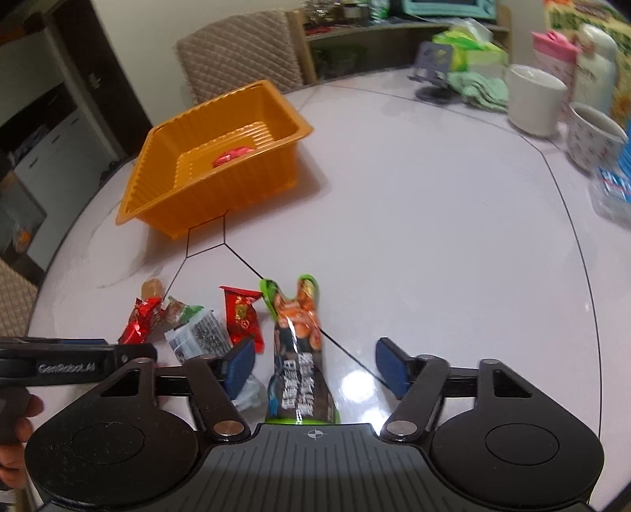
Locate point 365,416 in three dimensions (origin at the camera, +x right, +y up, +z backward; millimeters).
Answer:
(31, -90, -167)

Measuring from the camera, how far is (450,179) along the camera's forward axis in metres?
0.271

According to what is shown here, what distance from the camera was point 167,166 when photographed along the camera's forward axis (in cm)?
38.9

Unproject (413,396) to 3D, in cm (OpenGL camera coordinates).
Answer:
(2.6, -3.2, -6.9)

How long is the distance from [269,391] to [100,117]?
3.384 m

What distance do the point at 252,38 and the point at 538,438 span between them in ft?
3.987

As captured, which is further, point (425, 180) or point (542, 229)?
point (425, 180)

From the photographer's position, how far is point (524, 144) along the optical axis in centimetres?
28.6

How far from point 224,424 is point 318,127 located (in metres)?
0.413

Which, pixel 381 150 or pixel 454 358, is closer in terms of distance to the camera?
pixel 454 358

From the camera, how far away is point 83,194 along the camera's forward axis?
6.402 ft

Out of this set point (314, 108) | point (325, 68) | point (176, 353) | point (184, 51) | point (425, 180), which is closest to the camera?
point (176, 353)

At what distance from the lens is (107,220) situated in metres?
0.395

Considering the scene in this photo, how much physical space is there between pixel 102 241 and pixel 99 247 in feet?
0.040

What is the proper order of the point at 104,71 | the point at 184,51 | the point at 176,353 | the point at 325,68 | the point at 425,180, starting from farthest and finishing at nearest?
1. the point at 104,71
2. the point at 325,68
3. the point at 184,51
4. the point at 425,180
5. the point at 176,353

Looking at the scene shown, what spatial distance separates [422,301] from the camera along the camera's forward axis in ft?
0.669

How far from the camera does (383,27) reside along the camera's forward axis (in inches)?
28.41

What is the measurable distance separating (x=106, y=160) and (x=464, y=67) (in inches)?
127.17

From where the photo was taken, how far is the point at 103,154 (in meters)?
2.298

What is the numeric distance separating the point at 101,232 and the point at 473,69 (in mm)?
702

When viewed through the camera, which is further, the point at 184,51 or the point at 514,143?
the point at 184,51

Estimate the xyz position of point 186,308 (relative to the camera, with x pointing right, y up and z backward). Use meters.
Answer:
(-0.107, -0.030, -0.228)

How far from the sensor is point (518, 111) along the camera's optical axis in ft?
0.934
